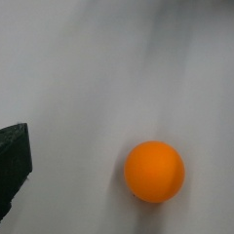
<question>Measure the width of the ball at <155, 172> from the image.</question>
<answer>The physical width of the ball at <155, 172> comes out to 3.9 cm.</answer>
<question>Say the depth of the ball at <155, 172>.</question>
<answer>The camera is separated from the ball at <155, 172> by 13.2 cm.</answer>
